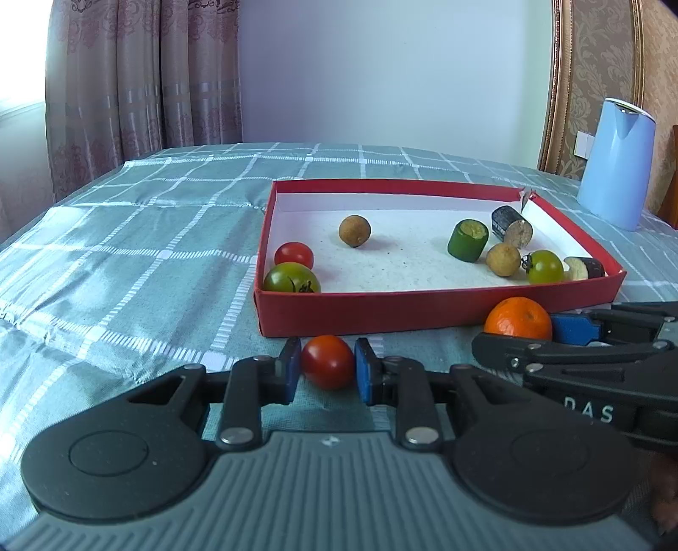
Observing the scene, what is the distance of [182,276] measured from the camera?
22.8cm

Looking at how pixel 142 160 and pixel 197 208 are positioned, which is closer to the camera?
pixel 197 208

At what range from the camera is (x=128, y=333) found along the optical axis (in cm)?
17.0

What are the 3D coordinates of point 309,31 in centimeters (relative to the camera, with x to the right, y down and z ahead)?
(-8.3, -93.3, 98.5)

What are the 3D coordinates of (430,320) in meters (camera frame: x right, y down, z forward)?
(0.060, 0.031, 0.181)

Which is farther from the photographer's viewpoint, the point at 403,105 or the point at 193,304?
the point at 403,105

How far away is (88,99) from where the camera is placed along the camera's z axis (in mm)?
614

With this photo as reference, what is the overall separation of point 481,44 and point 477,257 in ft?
3.463

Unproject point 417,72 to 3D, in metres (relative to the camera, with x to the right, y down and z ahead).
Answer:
(0.318, -0.716, 0.966)

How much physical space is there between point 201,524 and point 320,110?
1310mm

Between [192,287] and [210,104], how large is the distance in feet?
3.911

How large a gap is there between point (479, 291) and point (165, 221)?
31.1cm

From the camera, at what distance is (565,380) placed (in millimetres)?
88

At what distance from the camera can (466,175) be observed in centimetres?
50.1

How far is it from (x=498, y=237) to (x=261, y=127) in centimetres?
123.7

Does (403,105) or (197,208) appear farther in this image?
(403,105)

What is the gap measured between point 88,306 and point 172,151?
56.7 centimetres

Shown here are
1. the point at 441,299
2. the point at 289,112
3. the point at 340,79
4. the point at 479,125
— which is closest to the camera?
the point at 441,299

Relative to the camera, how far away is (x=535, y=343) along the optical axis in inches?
4.76

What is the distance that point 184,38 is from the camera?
0.772 metres

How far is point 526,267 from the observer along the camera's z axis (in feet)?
0.741

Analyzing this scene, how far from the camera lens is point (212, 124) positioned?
1.156 meters

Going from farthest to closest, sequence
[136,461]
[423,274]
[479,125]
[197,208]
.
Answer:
[479,125], [197,208], [423,274], [136,461]
